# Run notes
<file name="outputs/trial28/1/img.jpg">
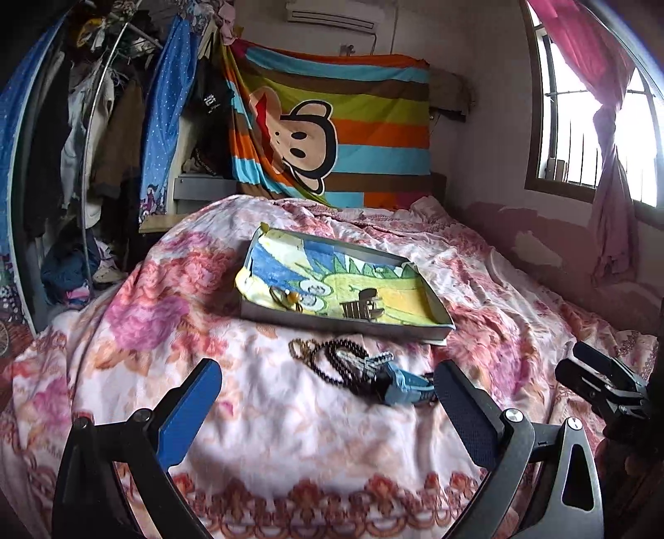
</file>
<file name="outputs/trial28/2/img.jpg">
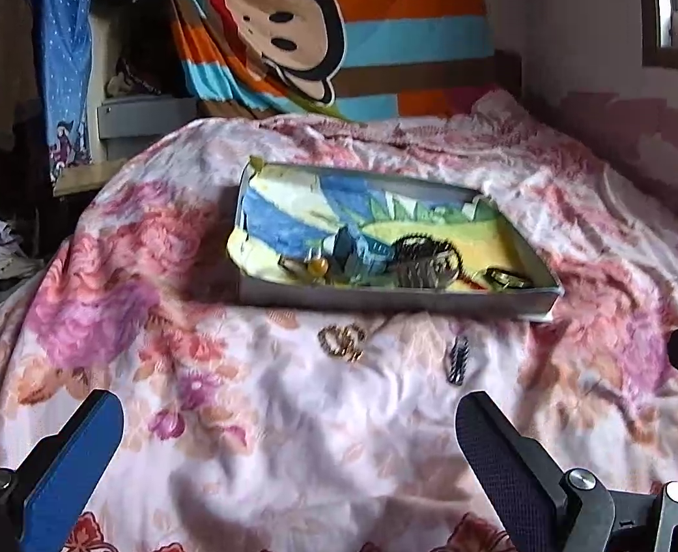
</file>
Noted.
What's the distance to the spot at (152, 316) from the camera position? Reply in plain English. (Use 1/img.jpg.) The spot at (152, 316) sits 28.3 centimeters from the camera.
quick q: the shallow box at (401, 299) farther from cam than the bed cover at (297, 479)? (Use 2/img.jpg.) Yes
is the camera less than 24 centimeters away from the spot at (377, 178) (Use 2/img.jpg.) No
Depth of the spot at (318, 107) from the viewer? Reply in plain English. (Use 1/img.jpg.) The spot at (318, 107) sits 137.4 centimeters from the camera.
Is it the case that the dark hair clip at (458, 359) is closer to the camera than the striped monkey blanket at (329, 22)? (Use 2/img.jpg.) Yes
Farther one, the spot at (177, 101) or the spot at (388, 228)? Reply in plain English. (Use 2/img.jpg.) Of the two, the spot at (177, 101) and the spot at (388, 228), the farther is the spot at (177, 101).
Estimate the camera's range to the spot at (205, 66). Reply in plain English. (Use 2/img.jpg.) As far as I can tell, the spot at (205, 66) is 119.2 centimeters from the camera.
